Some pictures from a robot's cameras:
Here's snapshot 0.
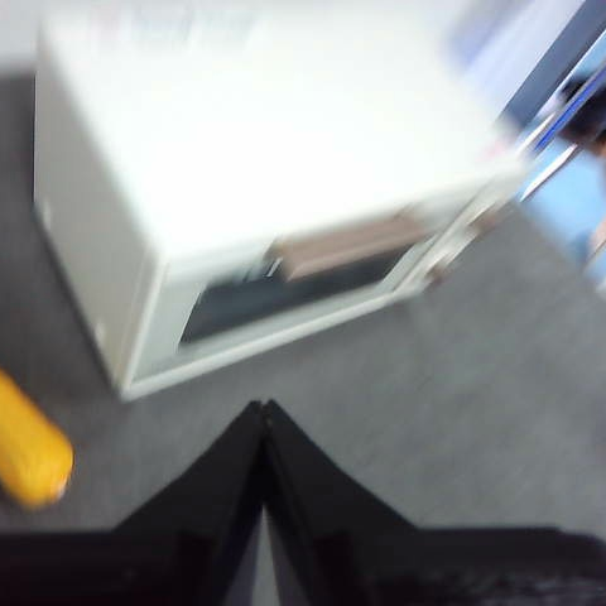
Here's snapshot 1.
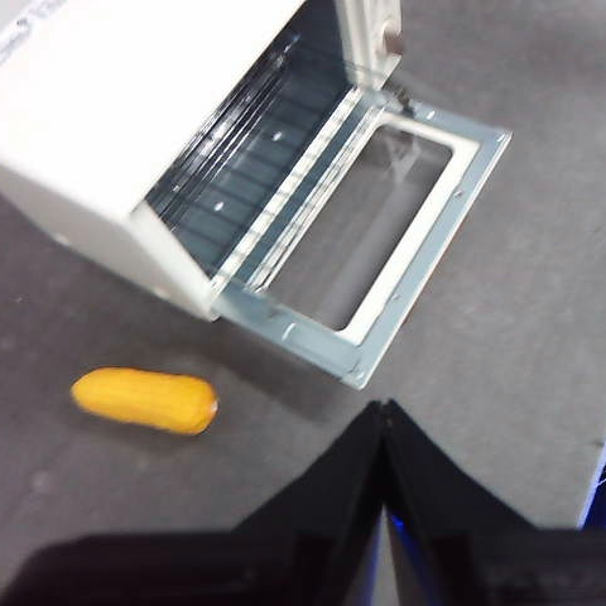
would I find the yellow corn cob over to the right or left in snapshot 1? Left.
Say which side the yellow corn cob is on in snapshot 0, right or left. Left.
